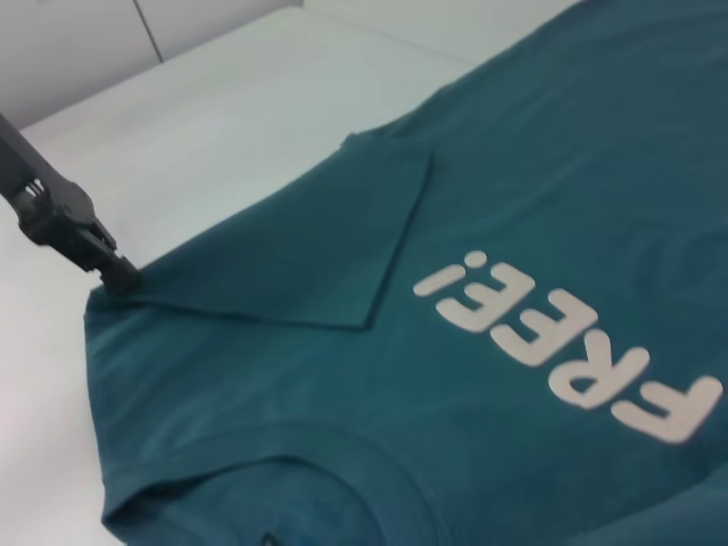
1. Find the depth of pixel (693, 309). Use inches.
14.0 inches, roughly.
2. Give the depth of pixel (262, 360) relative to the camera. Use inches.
Somewhere near 15.7 inches.
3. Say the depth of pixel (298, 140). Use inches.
23.3 inches.
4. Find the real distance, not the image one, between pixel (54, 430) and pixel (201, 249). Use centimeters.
The distance is about 15.0 centimeters.
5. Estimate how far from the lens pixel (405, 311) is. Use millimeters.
I'd estimate 401 millimeters.
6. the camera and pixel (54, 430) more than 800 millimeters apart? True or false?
False
